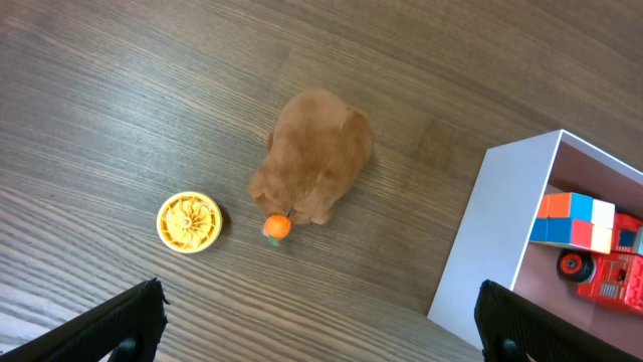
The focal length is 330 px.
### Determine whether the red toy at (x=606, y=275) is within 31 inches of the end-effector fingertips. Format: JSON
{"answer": true}

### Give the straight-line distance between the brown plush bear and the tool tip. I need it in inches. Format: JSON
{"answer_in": 6}

